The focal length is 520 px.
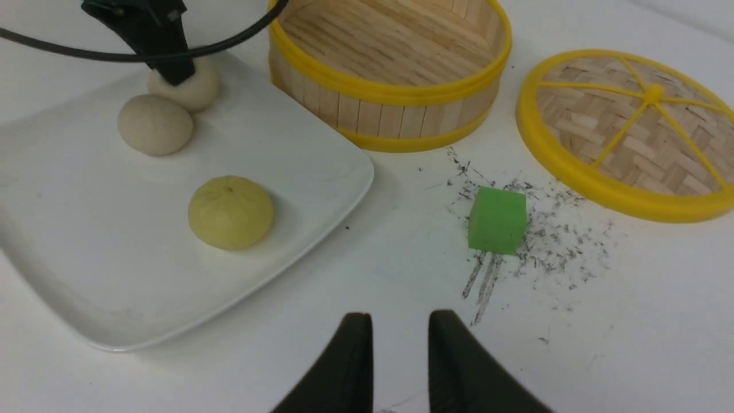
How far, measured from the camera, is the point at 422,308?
1.163 feet

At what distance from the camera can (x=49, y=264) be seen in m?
0.34

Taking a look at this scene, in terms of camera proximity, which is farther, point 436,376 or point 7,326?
point 7,326

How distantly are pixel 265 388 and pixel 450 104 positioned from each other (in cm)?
25.6

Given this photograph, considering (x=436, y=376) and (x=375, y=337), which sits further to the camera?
(x=375, y=337)

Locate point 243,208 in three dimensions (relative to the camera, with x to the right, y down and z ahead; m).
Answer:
(-0.088, -0.005, 0.343)

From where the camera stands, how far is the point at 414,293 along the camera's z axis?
361 millimetres

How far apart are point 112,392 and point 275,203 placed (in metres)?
0.16

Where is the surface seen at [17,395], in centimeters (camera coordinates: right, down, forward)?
(-20.2, 10.1, 29.1)

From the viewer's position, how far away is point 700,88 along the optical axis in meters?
0.52

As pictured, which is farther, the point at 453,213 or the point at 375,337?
the point at 453,213

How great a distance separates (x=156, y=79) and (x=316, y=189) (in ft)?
0.51

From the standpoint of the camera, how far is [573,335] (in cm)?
35.3

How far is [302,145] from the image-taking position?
1.421ft

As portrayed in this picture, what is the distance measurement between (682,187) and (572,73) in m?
0.15

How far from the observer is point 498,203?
37.6cm

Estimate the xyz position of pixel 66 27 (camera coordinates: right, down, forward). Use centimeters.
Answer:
(-30.7, -18.6, 51.4)

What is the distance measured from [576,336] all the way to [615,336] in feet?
0.09

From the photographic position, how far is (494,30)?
0.50m

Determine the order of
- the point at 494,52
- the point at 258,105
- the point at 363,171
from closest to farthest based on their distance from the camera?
the point at 363,171, the point at 258,105, the point at 494,52

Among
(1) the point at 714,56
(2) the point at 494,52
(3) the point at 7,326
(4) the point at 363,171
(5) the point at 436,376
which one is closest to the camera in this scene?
(5) the point at 436,376

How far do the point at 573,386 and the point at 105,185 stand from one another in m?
0.36

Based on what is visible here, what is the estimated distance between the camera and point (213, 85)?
17.02 inches
